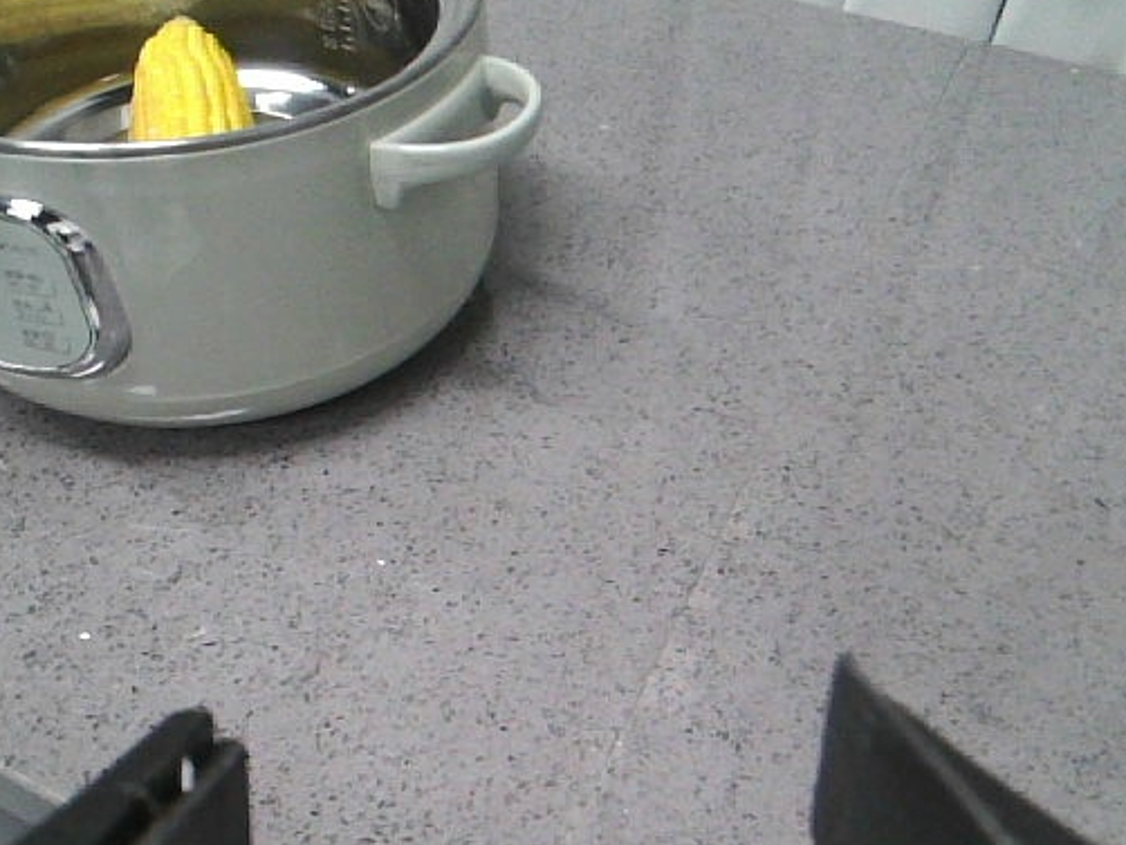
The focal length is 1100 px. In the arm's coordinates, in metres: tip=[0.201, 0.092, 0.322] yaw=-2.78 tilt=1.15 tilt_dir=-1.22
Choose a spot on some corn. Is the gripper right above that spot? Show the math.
Corn: pixel (191, 81)
Going straight down, the gripper lands: below the image
Gap right in the image: about -0.127 m
Gap up in the image: about 0.366 m
Image right, in the arm's axes = (cos(yaw), sin(yaw)) = (cos(-2.78), sin(-2.78)) = (-0.935, -0.354)
Image up, in the arm's axes = (-sin(yaw), cos(yaw)) = (0.354, -0.935)
Move = gap right * image right + gap up * image up = -0.127 * (-0.935, -0.354) + 0.366 * (0.354, -0.935) = (0.248, -0.297) m
New position = tip + move = (0.201, 0.092) + (0.248, -0.297) = (0.449, -0.205) m
Length of the move = sqrt(0.248^2 + (-0.297)^2) = 0.387 m
Lined up (within 0.02 m)? 0.387 >= 0.02, so no
